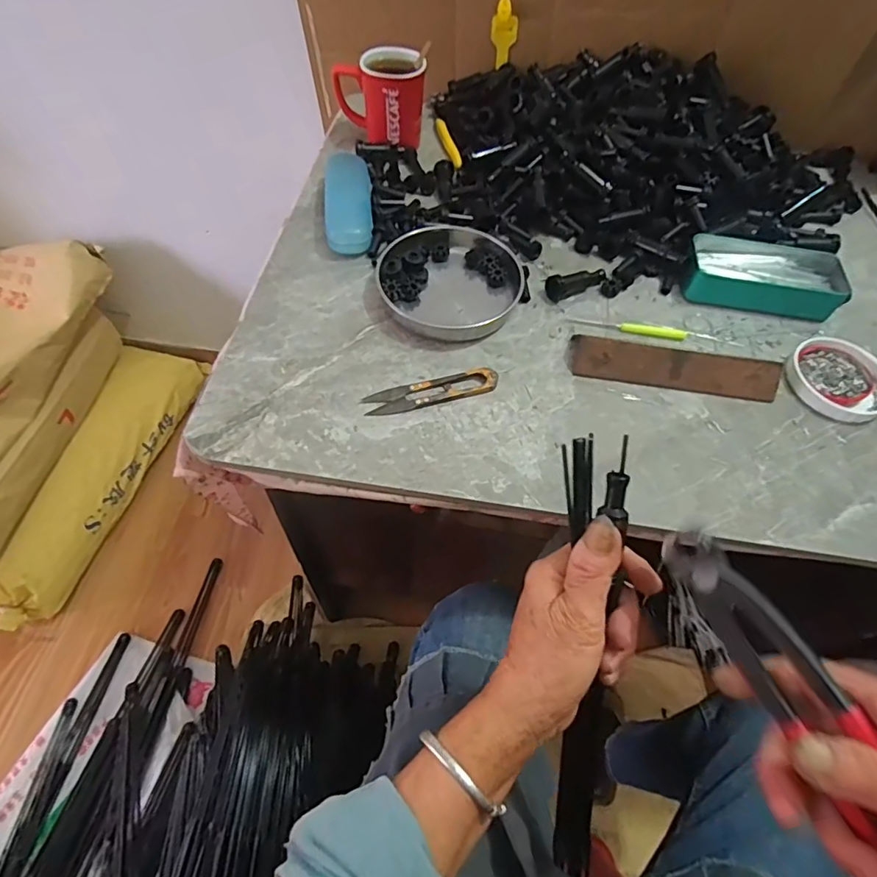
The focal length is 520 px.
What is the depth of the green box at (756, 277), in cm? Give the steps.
Edge pixels: (686, 266), (851, 291)
Real size ≈ 17.2 cm
Size in the image = √((851 - 686)² + (291 - 266)²) = 167 px
Depth = focal length · real size / size in the image = 520 · 17.2 / 167 = 53.6 cm
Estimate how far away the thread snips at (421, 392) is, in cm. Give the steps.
Edge pixels: (361, 402), (496, 372)
Real size ≈ 11.9 cm
Size in the image = √((496 - 361)² + (402 - 372)²) = 138 px
Depth = focal length · real size / size in the image = 520 · 11.9 / 138 = 44.8 cm
